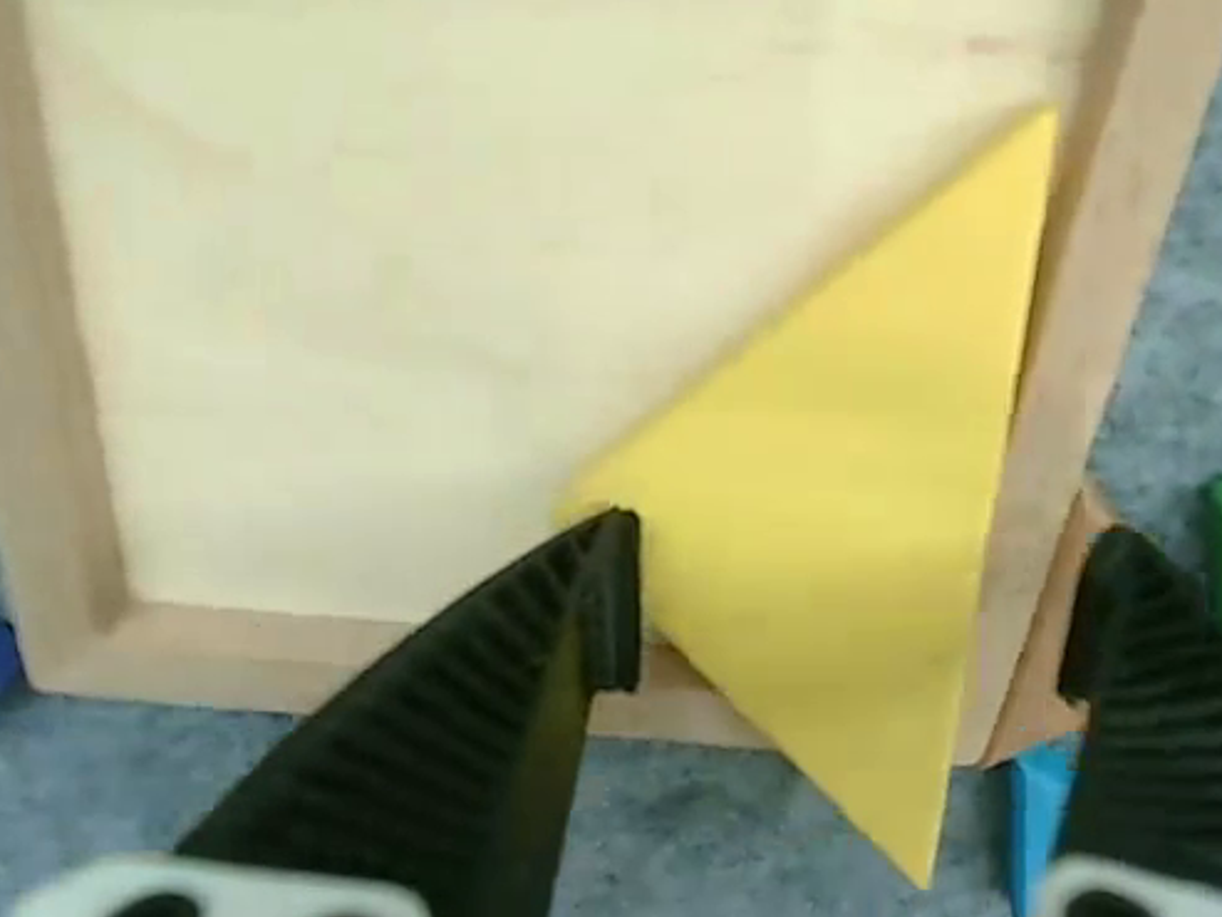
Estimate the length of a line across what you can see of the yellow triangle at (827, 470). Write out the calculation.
Real span ≈ 4.1 cm
Edge pixels: (628, 436), (995, 500)
Span in the image = sqrt((995 - 628)^2 + (500 - 436)^2) = 373 px
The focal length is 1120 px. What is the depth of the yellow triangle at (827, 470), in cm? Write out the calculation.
Distance from the camera = focal length * real span / span in the image = 1120 * 4.1 / 373 = 12.3 cm
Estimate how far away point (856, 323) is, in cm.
11.4
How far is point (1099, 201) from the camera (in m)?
0.108
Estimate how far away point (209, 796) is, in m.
0.161
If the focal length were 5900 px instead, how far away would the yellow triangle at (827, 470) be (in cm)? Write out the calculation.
Distance from the camera = focal length * real span / span in the image = 5900 * 4.1 / 373 = 64.9 cm
